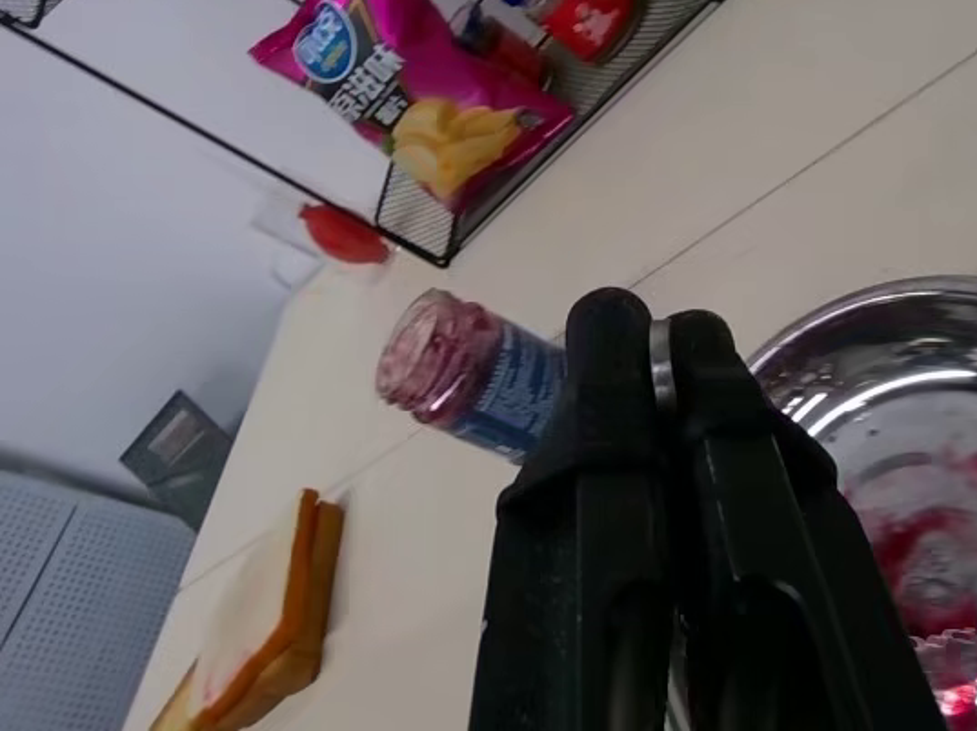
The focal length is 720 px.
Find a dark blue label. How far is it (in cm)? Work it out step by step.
Location: (506, 420)
Edge pixels: (487, 446), (540, 340)
Apparent size = √((540 − 487)² + (446 − 340)²) = 119 px
Physical size ≈ 5.0 cm
Distance = focal length × physical size / apparent size = 720 × 5.0 / 119 = 30.3 cm
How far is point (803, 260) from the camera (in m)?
0.265
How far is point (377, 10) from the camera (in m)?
0.438
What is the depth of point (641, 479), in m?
0.064
